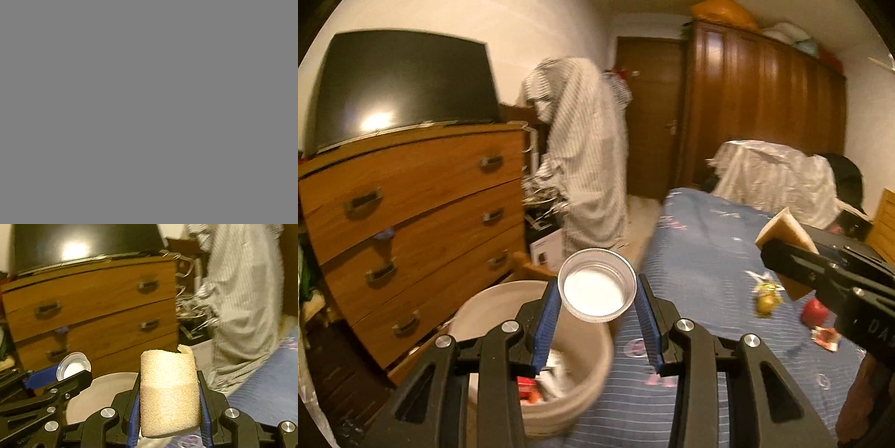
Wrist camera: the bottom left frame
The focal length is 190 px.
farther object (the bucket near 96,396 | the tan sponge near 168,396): The bucket
